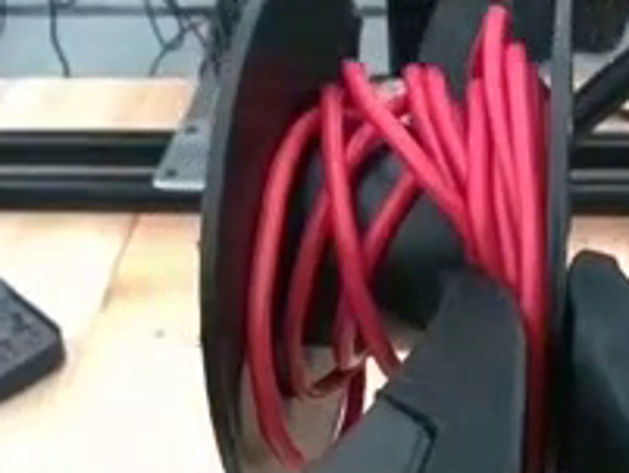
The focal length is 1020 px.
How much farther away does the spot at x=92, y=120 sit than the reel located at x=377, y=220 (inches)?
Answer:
The gap is 26.7 inches.
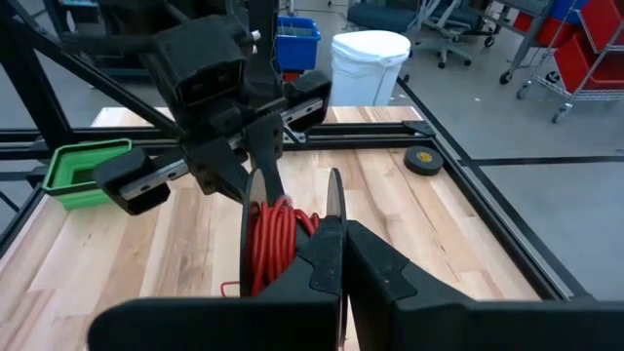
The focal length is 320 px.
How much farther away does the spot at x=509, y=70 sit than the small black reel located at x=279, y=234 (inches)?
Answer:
The gap is 117.0 inches.
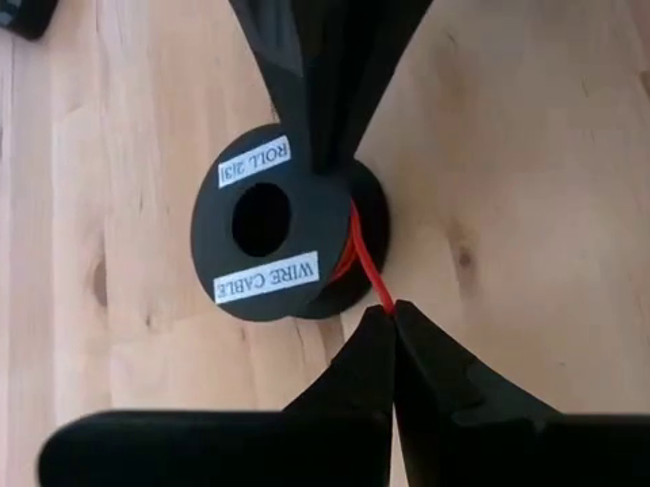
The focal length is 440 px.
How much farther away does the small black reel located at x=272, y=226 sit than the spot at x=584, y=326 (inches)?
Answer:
The gap is 1.1 inches.
